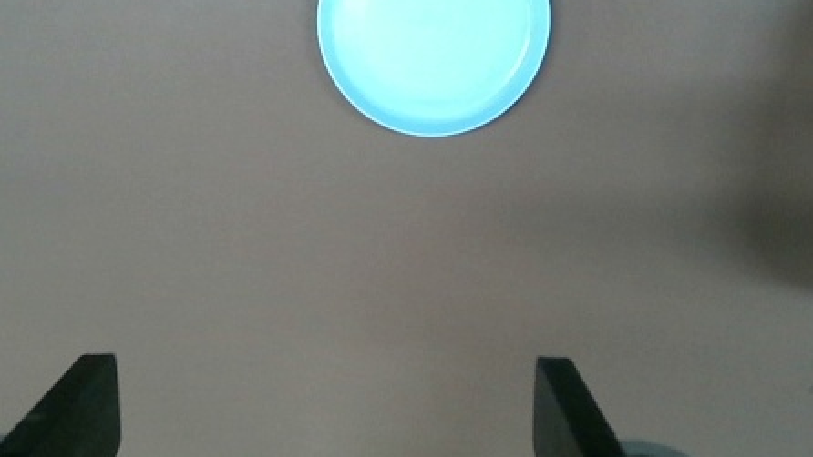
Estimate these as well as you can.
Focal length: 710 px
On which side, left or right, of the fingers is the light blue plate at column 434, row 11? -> right
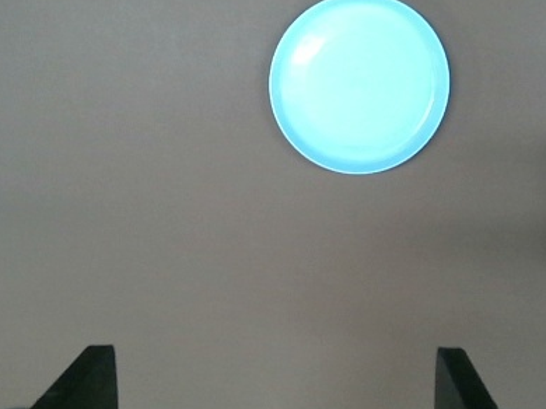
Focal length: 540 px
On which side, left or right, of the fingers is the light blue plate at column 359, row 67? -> right
